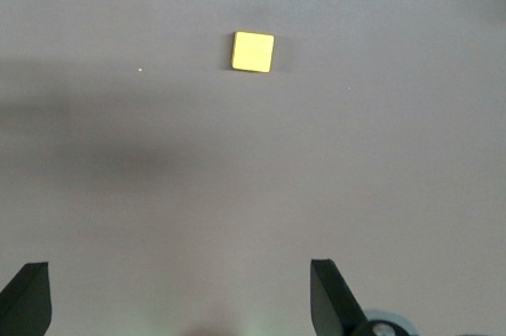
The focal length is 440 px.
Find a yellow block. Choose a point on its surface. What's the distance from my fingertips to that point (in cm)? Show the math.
Where the fingertips would meet: pixel (181, 269), depth ≈ 16.4 cm
Yellow block: pixel (251, 52), depth ≈ 58.8 cm
Ahead = object depth - fingertip depth = 58.8 - 16.4 = 42.4 cm
Right of the fingertips ≈ 6.5 cm
Down from the fingertips ≈ -13.4 cm
Straight-line distance = √(ahead² + right² + down²) = √(42.4² + 6.5² + (-13.4)²) = 44.9 cm
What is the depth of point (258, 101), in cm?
64.6
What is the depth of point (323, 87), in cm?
64.0
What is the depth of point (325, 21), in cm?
62.2
